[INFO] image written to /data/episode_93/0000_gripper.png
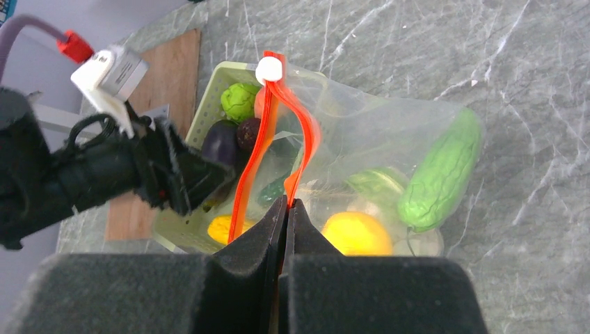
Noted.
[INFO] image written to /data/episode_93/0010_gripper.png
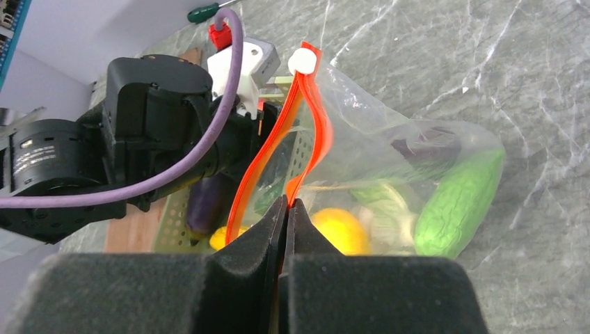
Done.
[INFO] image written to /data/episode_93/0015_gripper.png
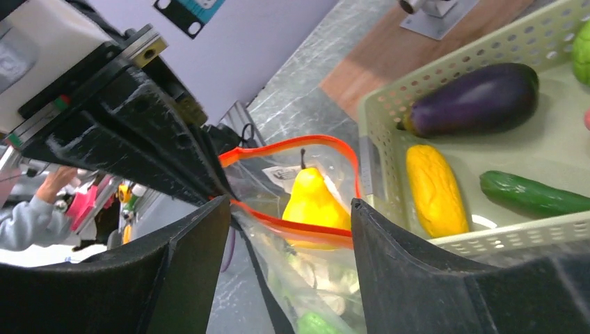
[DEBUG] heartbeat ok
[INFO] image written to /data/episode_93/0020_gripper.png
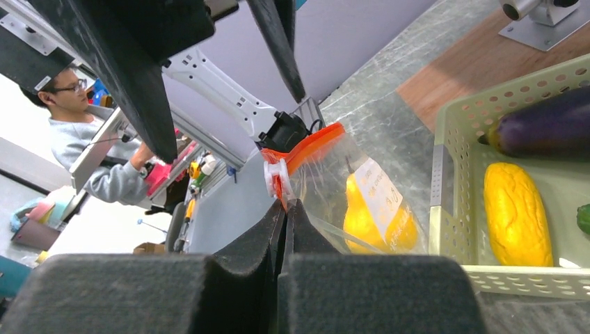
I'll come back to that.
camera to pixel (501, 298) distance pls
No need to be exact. 0.29 m
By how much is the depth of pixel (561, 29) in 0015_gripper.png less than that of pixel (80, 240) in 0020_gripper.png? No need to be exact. 2.08 m
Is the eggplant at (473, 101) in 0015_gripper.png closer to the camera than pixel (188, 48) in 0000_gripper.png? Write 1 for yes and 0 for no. 1
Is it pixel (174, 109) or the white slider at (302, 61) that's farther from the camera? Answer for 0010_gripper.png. Pixel (174, 109)
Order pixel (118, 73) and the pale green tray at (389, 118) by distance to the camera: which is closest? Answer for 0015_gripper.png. Pixel (118, 73)
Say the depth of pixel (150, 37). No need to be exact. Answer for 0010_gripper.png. 0.78 m
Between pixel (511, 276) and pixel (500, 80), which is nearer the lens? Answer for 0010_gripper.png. Pixel (511, 276)
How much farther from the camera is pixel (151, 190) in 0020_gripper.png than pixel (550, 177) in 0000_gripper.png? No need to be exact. 1.12 m
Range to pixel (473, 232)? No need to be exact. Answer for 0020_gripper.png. 0.33 m
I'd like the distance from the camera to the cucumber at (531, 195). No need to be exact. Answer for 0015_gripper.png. 0.27 m
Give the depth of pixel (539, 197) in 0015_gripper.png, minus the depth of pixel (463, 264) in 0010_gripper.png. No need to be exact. -0.06 m
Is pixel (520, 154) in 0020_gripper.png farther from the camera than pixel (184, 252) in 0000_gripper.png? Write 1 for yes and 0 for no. 0
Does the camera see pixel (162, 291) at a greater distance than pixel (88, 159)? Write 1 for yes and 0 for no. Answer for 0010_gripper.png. 0
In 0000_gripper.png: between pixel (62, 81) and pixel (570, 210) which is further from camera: Pixel (62, 81)
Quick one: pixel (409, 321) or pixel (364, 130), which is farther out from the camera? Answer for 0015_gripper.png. Pixel (364, 130)
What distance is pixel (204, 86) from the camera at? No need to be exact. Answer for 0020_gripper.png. 0.49 m
